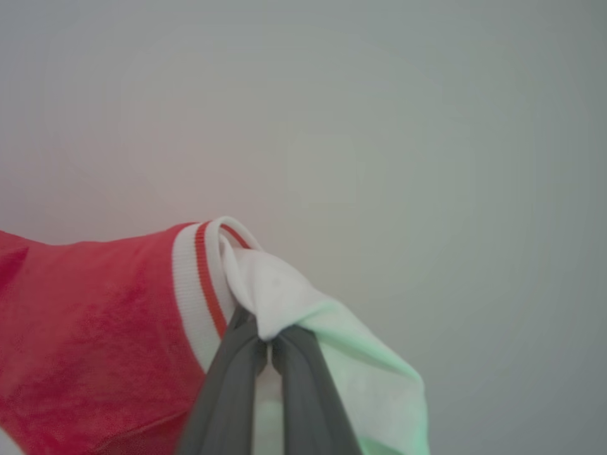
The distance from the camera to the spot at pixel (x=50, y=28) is 7.7 inches.
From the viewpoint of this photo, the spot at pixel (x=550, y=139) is 6.5 inches away.
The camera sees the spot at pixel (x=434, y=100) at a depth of 6.7 inches.
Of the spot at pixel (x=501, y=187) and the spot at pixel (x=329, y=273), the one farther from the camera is the spot at pixel (x=329, y=273).
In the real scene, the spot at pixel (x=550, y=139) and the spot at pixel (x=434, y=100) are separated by 2.3 inches, point to point.
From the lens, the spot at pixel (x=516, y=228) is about 7.0 inches away.
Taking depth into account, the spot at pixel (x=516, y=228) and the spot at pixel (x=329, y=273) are 4.1 inches apart.
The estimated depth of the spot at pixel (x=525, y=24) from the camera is 6.2 inches.
